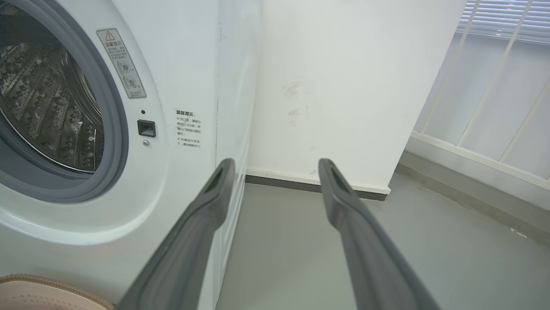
Query: Quick one: depth of pixel (x=130, y=243)?
Result: 36.9 cm.
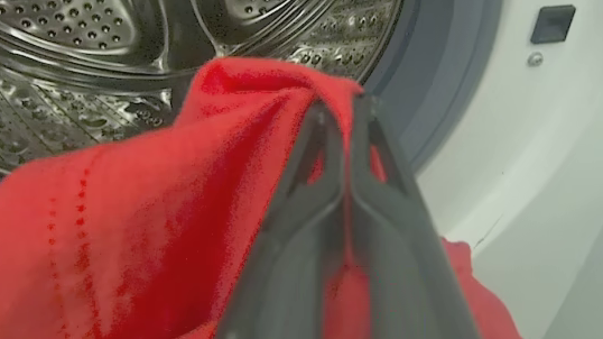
Query: Quick one: depth of pixel (x=528, y=111)?
Result: 33.1 cm.
